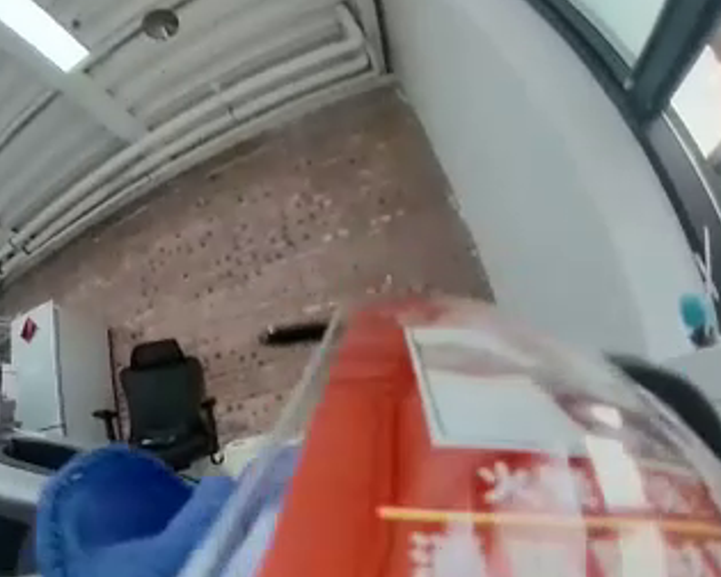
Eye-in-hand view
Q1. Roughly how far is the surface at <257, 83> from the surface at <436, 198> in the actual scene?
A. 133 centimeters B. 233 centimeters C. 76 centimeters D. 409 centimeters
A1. A

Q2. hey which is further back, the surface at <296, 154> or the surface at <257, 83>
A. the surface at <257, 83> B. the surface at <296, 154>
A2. B

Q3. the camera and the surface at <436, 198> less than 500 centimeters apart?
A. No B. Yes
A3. B

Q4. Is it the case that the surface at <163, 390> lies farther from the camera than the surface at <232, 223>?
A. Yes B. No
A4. B

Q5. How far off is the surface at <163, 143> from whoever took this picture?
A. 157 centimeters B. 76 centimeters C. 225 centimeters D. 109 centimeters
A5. C

